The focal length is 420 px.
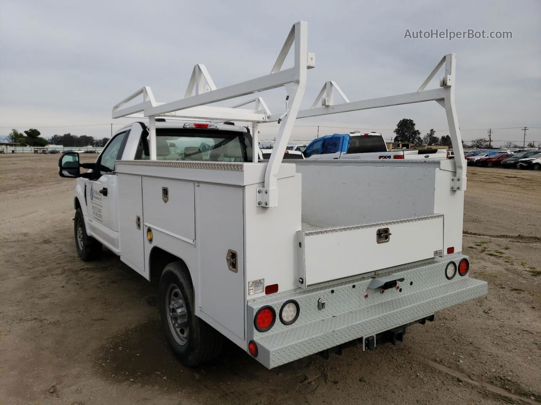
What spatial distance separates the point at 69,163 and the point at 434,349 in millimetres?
5017

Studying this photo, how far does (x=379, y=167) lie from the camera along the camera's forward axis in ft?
13.4

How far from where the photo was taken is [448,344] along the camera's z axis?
3945 millimetres

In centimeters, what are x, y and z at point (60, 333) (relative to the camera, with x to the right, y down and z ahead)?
(-212, 132, 421)

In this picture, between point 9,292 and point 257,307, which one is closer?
point 257,307

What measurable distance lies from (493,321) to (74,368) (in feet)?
13.5

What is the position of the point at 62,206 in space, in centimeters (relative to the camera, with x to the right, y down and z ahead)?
(-641, 12, 1286)

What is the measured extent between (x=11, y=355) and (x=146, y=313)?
4.33 ft

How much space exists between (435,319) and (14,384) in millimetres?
4014

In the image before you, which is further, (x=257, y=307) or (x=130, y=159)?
(x=130, y=159)

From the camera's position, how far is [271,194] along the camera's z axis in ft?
7.98

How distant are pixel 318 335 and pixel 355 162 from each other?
2303 mm

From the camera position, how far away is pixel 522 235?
8.48 meters

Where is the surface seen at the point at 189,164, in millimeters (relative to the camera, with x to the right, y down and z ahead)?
(-577, -268, 2959)

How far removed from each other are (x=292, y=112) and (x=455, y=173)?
6.07ft

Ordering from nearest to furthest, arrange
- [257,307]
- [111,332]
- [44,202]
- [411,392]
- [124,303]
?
[257,307]
[411,392]
[111,332]
[124,303]
[44,202]

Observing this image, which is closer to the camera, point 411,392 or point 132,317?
point 411,392

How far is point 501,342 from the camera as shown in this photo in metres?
3.96

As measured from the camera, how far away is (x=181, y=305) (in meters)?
3.36

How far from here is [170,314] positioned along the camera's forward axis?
358 cm

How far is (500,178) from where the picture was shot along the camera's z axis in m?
24.7

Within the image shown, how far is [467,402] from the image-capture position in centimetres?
303

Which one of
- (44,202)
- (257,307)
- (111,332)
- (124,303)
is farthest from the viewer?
(44,202)
